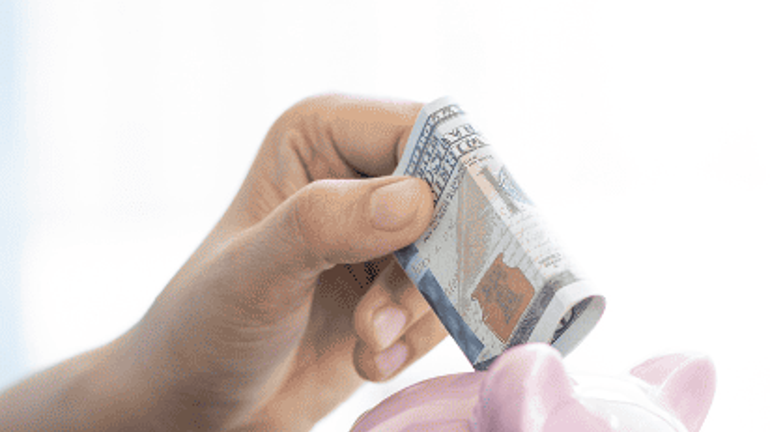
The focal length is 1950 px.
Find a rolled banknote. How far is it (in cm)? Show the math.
Location: (488, 247)
Edge pixels: (419, 115), (565, 354)
Span in pixels = √((565 − 419)² + (354 − 115)²) = 280 px
Physical span ≈ 8.4 cm
Depth = focal length × physical span ÷ span in pixels = 1950 × 8.4 ÷ 280 = 58.5 cm
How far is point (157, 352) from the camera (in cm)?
69.9
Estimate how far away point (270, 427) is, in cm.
73.9
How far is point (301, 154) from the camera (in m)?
0.684
